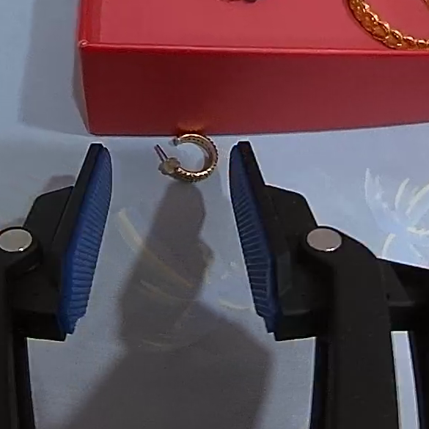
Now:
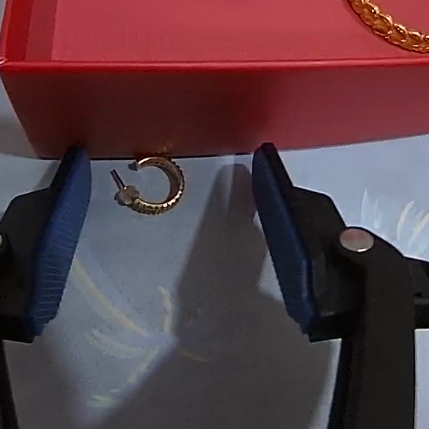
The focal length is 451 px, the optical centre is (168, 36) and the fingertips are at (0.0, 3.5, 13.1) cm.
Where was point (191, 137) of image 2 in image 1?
[224, 116]
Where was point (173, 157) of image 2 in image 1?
[208, 134]
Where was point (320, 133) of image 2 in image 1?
[331, 118]
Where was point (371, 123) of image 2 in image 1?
[372, 109]
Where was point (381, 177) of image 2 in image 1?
[381, 157]
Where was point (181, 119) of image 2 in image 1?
[215, 101]
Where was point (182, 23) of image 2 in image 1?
[211, 24]
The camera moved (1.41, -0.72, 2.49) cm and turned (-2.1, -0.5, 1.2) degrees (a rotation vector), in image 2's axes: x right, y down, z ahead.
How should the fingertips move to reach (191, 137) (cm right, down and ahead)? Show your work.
In image 1: (224, 116)
Lens distortion: small
With the camera's turn undone = (224, 116) rotated by (2.1, 0.5, -1.2) degrees = (229, 98)
Parallax in y = 98 − 137 = -39 px
Pixels from centre = 98 − 36 = 62 px
Depth = (focal length × move down − pixels from centre × move ahead) ÷ parallax = (451 × (-0.72) − 62 × 2.49) ÷ (-39) = (-324.72 − 154.38) ÷ (-39) = -479.1 ÷ (-39) = 12.3 cm
Right of the camera = (x − centre x) × depth ÷ focal length = (191 − 168) × 12.3 ÷ 451 = 0.6 cm
Down from the camera = (y − centre y) × depth ÷ focal length = (137 − 36) × 12.3 ÷ 451 = 2.8 cm
Offset = (right, down, depth) − fingertips = (0.6, 2.8, 12.3) − (0.0, 3.5, 13.1) = (0.6, -0.7, -0.8) cm
Between the fingers? yes
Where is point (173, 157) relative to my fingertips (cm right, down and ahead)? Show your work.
In image 1: (208, 134)
Lens distortion: small
With the camera's turn undone = (208, 134) rotated by (2.1, 0.5, -1.2) degrees = (214, 116)
Parallax in x = 214 − 173 = 41 px
Pixels from centre = 214 − 168 = 46 px
Depth = (focal length × move right − pixels from centre × move ahead) ÷ parallax = (451 × 1.41 − 46 × 2.49) ÷ 41 = (635.91 − 114.54) ÷ 41 = 521.37 ÷ 41 = 12.7 cm
Right of the camera = (x − centre x) × depth ÷ focal length = (173 − 168) × 12.7 ÷ 451 = 0.1 cm
Down from the camera = (y − centre y) × depth ÷ focal length = (157 − 36) × 12.7 ÷ 451 = 3.4 cm
Offset = (right, down, depth) − fingertips = (0.1, 3.4, 12.7) − (0.0, 3.5, 13.1) = (0.1, -0.1, -0.4) cm
Between the fingers? yes
